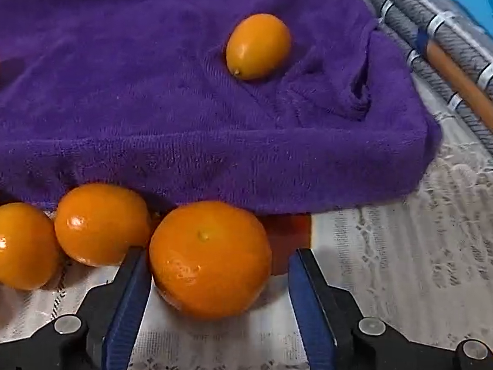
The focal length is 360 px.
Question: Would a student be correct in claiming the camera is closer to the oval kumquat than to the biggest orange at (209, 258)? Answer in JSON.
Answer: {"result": "no"}

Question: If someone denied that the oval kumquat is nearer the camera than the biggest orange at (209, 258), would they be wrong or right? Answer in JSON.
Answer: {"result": "right"}

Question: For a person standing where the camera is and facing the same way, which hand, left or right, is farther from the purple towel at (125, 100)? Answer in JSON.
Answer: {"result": "right"}

